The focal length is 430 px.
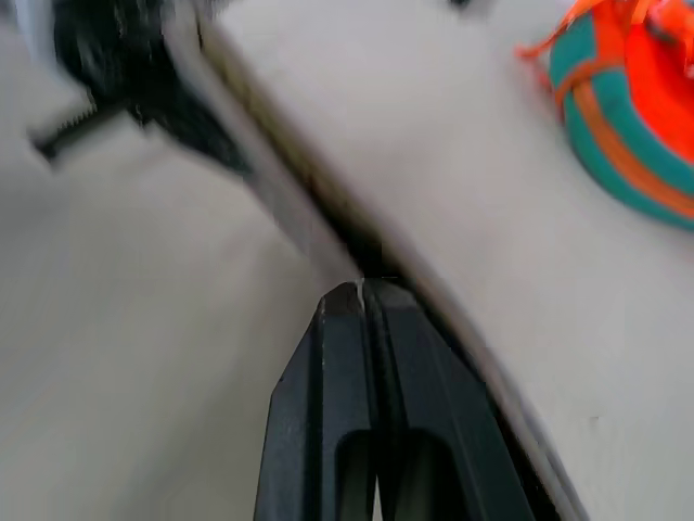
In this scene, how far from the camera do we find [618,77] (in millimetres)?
371

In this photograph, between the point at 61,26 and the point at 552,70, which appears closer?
the point at 61,26

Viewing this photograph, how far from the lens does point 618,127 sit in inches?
14.25

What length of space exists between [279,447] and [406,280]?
4.6 cm

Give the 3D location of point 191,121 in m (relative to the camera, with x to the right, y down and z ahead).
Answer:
(-0.062, -0.058, 0.175)

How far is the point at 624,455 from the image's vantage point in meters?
0.215

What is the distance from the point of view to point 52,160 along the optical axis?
0.601 ft

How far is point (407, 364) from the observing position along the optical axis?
0.211ft

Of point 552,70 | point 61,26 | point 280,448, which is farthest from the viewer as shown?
point 552,70

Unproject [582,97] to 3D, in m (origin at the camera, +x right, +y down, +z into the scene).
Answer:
(0.223, -0.151, 0.392)

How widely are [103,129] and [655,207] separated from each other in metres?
0.409

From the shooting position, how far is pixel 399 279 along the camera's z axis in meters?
0.093

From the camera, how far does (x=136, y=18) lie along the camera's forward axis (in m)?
0.158

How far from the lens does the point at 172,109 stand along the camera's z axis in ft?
0.582

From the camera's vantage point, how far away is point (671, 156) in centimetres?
35.1

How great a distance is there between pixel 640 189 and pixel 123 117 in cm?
38.7

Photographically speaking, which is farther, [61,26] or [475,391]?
[61,26]

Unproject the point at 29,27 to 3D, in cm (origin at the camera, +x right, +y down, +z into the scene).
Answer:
(-12.4, -9.3, 16.9)

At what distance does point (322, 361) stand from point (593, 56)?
0.453 metres

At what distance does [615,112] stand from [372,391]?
407mm

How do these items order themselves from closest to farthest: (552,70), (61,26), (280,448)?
1. (280,448)
2. (61,26)
3. (552,70)

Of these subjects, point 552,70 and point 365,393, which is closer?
point 365,393

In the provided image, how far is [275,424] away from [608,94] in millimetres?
428
